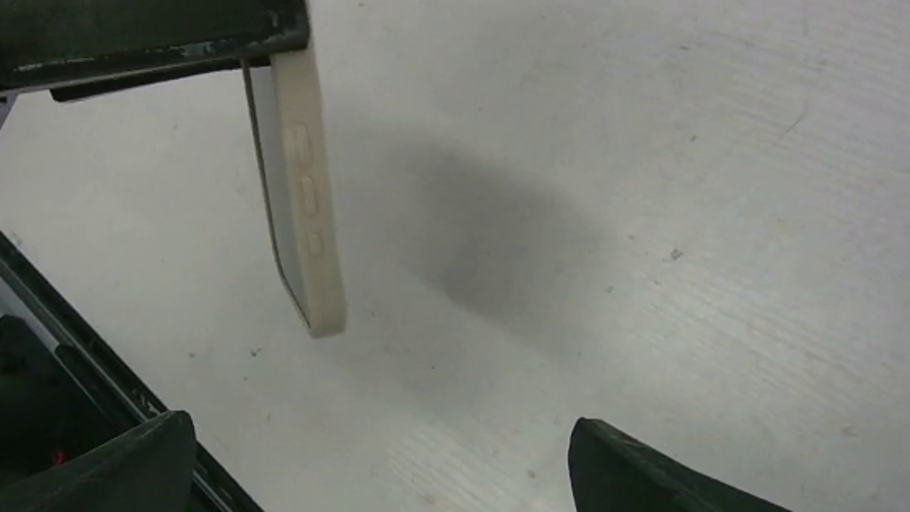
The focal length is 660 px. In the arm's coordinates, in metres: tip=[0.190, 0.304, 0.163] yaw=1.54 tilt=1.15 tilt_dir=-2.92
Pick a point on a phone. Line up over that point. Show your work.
Phone: at (286, 87)
Spot straight below the gripper: (564, 462)
Error right in the image ≈ -0.024 m
Error up in the image ≈ 0.090 m
Image right, in the arm's axes = (cos(yaw), sin(yaw)) = (cos(1.54), sin(1.54)) = (0.031, 1.000)
Image up, in the arm's axes = (-sin(yaw), cos(yaw)) = (-1.000, 0.031)
Move = error right * image right + error up * image up = -0.024 * (0.031, 1.000) + 0.090 * (-1.000, 0.031) = (-0.091, -0.021) m
Goal = tip + move = (0.190, 0.304) + (-0.091, -0.021) = (0.099, 0.283) m
Length of the move = sqrt((-0.091)^2 + (-0.021)^2) = 0.093 m
Lined up already (within 0.02 m)? 0.093 >= 0.02, so no
